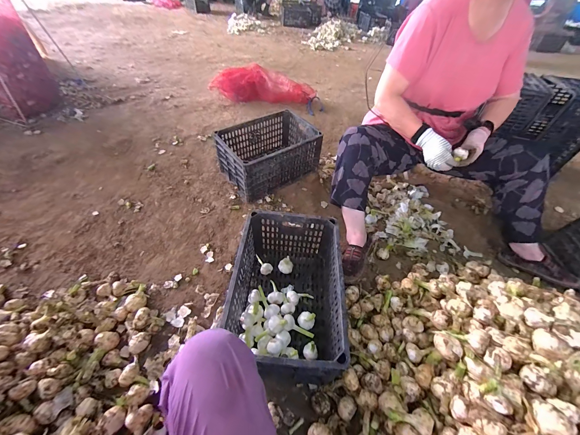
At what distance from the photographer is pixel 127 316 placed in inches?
29.54

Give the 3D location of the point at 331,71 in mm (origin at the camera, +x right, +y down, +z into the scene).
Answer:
(391, -1359, 2282)

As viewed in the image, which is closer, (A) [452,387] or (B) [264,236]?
(A) [452,387]

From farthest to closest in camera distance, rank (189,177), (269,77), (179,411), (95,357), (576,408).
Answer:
(269,77) → (189,177) → (95,357) → (576,408) → (179,411)

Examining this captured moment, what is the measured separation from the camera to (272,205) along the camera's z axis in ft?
3.67

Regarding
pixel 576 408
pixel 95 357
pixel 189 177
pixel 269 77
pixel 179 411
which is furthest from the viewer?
pixel 269 77

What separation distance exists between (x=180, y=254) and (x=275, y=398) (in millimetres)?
585

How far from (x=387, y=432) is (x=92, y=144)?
170.5 centimetres

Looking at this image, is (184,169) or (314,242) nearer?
(314,242)

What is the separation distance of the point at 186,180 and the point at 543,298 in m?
1.39

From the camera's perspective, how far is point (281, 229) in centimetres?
85.0

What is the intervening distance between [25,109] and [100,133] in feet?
1.14

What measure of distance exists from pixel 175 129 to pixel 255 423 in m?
1.51

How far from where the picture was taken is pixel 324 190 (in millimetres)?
1204

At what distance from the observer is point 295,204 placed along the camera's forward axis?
3.762ft

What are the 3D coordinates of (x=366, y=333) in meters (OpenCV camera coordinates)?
(0.228, 0.345, 0.729)

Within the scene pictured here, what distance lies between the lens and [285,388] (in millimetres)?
666

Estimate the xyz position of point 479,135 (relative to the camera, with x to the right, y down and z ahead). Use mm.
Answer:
(664, -286, 856)

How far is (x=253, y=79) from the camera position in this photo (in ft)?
5.59

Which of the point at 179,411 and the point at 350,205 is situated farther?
the point at 350,205

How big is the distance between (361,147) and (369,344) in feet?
2.03

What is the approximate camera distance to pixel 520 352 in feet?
1.79

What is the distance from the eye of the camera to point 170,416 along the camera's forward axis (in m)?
0.36
